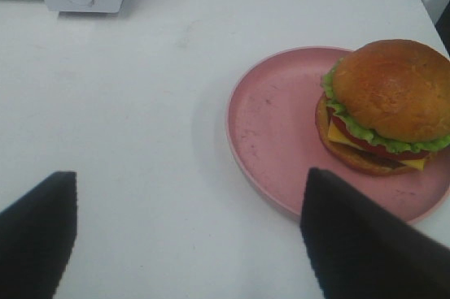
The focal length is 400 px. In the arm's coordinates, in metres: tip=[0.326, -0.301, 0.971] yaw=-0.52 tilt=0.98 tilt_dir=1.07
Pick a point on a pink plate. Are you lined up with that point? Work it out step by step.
Pink plate: at (275, 125)
Going straight down, the gripper lands: below the picture
Gap right in the picture ≈ 0.089 m
Gap up in the picture ≈ 0.170 m
Picture right, in the arm's axes = (cos(yaw), sin(yaw)) = (cos(-0.52), sin(-0.52)) = (0.868, -0.497)
Picture up, in the arm's axes = (-sin(yaw), cos(yaw)) = (0.497, 0.868)
Move = gap right × picture right + gap up × picture up = 0.089 × (0.868, -0.497) + 0.170 × (0.497, 0.868) = (0.162, 0.103) m
Goal = tip + move = (0.326, -0.301) + (0.162, 0.103) = (0.488, -0.198) m
Length of the move = √(0.162² + 0.103²) = 0.192 m
Lined up (within 0.02 m)? 0.192 ≥ 0.02, so no
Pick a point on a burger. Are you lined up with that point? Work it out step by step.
Burger: at (389, 105)
Going straight down, the gripper lands: below the picture
Gap right in the picture ≈ 0.154 m
Gap up in the picture ≈ 0.130 m
Picture right, in the arm's axes = (cos(yaw), sin(yaw)) = (cos(-0.52), sin(-0.52)) = (0.868, -0.497)
Picture up, in the arm's axes = (-sin(yaw), cos(yaw)) = (0.497, 0.868)
Move = gap right × picture right + gap up × picture up = 0.154 × (0.868, -0.497) + 0.130 × (0.497, 0.868) = (0.198, 0.036) m
Goal = tip + move = (0.326, -0.301) + (0.198, 0.036) = (0.524, -0.265) m
Length of the move = √(0.198² + 0.036²) = 0.201 m
Lined up (within 0.02 m)? 0.201 ≥ 0.02, so no
